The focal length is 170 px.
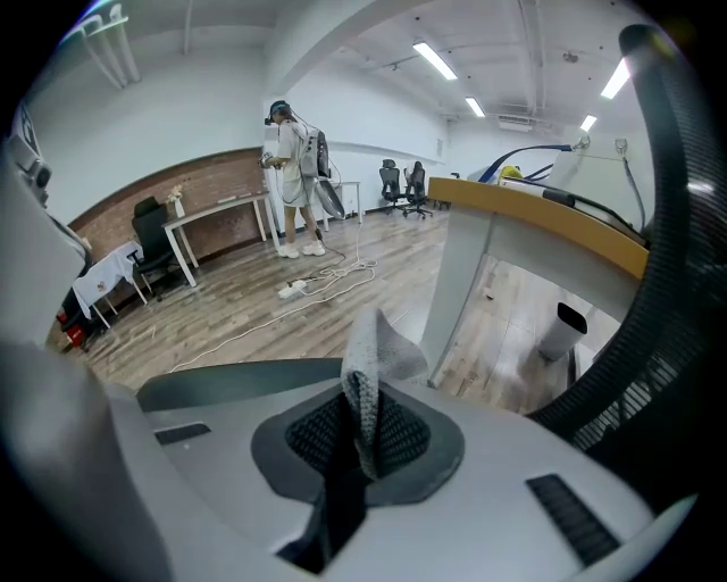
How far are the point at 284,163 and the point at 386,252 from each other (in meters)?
1.379

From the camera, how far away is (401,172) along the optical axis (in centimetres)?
366.8

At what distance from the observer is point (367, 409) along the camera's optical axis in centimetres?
8.2

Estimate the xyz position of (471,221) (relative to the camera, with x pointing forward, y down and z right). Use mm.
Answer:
(158, -77, 115)

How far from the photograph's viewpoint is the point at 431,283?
1.342m

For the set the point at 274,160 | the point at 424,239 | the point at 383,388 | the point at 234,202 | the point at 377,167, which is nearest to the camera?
the point at 383,388

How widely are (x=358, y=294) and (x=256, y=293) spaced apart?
871 mm

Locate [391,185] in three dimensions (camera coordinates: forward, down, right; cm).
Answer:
(339.0, -236.5, 58.5)

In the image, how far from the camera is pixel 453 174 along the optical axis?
434.4cm

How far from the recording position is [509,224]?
0.123 m

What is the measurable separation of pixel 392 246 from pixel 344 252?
1.955 feet

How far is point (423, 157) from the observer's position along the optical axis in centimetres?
387.1

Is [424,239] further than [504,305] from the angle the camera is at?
Yes

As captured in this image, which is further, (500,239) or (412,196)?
(412,196)

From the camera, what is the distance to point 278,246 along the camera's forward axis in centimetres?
199.7

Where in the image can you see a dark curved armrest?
[226,383]

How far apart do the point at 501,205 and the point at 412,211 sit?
393.9 cm

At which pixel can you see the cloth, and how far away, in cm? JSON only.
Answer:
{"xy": [370, 364], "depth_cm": 8.7}

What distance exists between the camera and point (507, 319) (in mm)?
960
